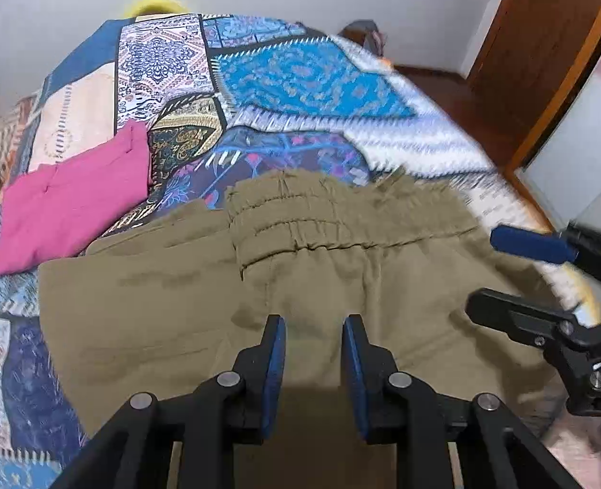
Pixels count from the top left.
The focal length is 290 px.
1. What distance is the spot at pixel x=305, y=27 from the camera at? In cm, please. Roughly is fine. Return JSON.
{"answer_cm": 48}
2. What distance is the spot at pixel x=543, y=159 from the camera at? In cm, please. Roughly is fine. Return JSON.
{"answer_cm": 96}
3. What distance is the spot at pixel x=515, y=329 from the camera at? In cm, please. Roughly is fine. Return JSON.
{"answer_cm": 9}
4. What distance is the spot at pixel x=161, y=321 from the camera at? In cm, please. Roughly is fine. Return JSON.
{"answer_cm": 13}
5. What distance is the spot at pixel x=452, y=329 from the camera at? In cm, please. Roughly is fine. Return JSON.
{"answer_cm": 12}
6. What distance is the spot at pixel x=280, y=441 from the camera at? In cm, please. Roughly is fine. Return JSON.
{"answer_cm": 10}
